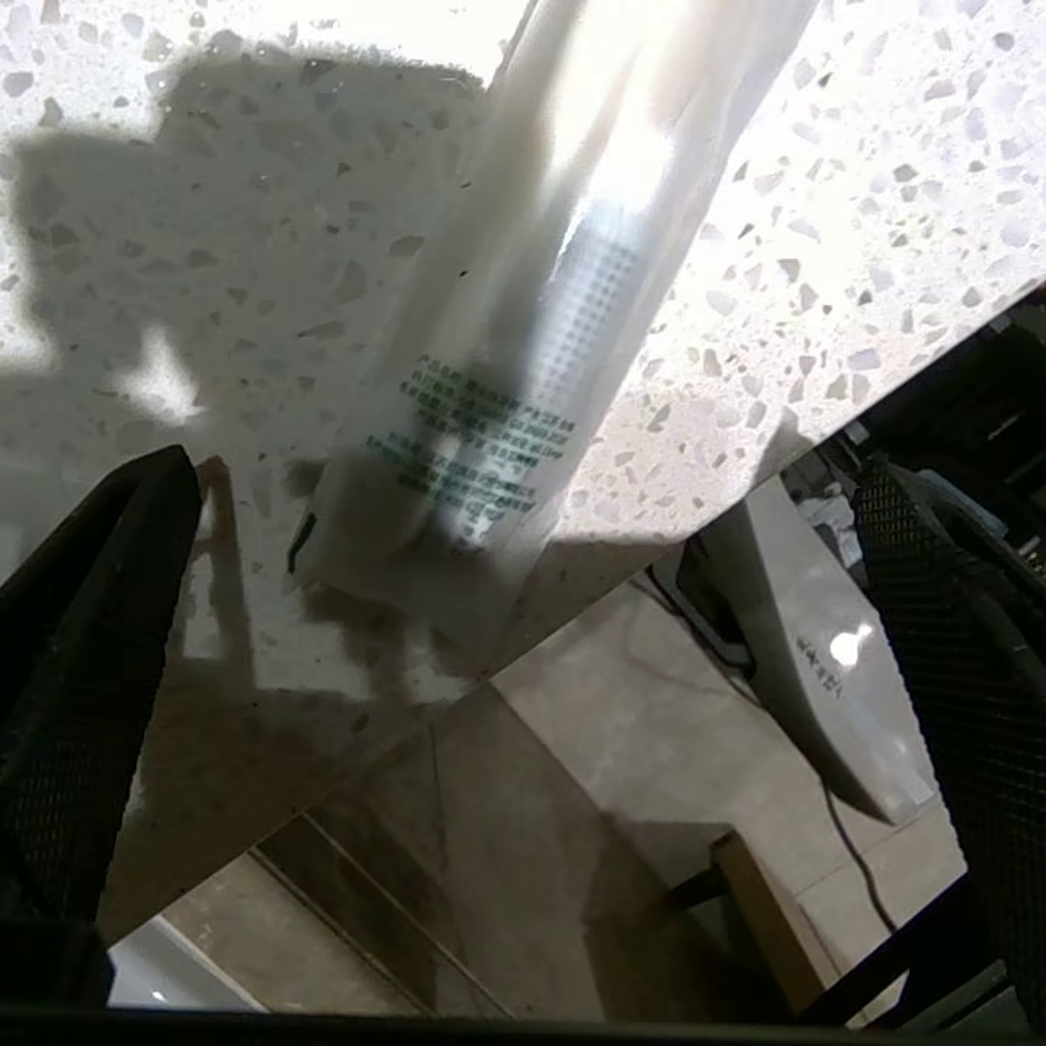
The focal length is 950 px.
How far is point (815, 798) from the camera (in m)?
1.252
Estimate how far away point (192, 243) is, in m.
0.129
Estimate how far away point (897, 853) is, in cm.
128.1
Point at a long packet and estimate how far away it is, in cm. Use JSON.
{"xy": [632, 82], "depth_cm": 11.4}
